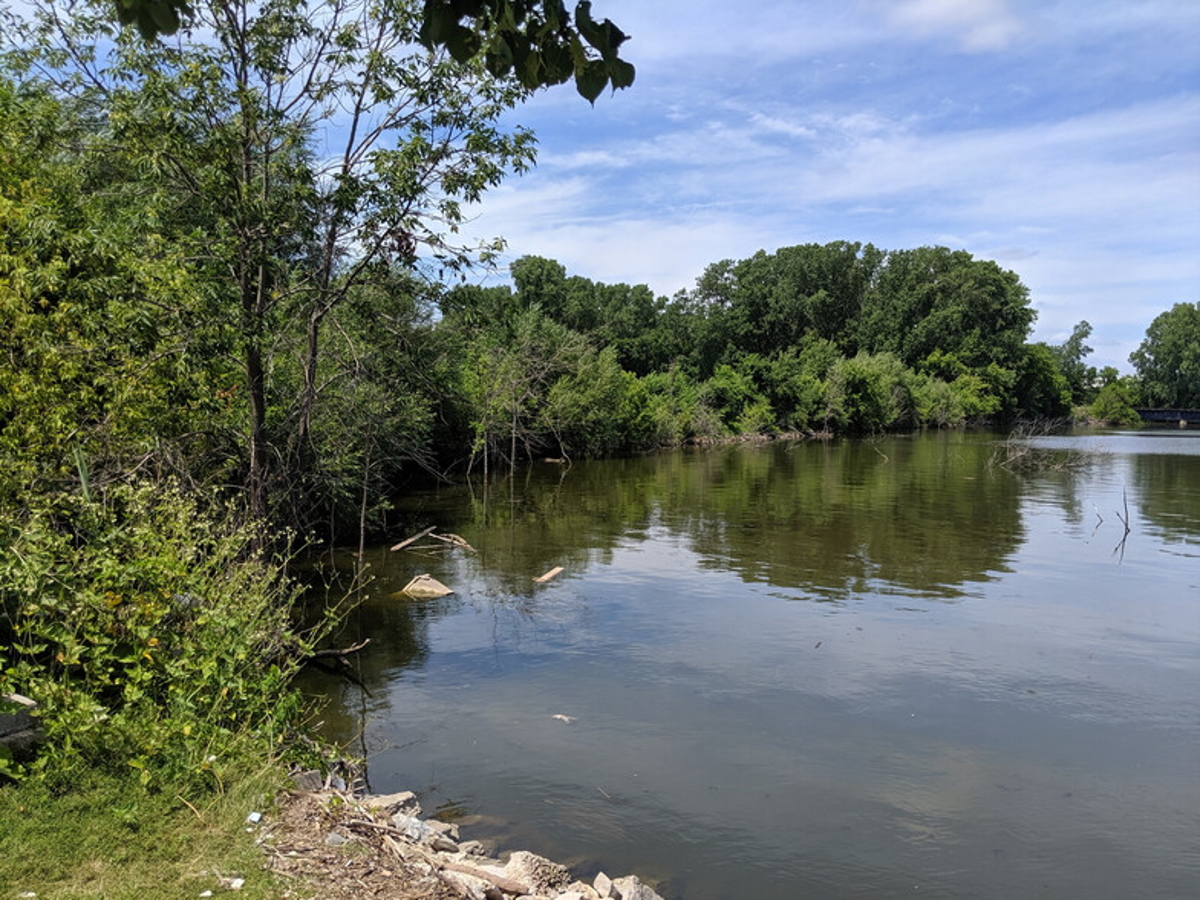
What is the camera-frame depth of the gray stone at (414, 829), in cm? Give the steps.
Edges: (393, 816), (429, 837)
Real span across the view: about 34.2 cm
Span in pixels = sqrt((429 - 393)^2 + (837 - 816)^2) = 42 px
Focal length: about 860 px
Depth = focal length * real span / span in pixels = 860 * 34.2 / 42 = 700.3 cm
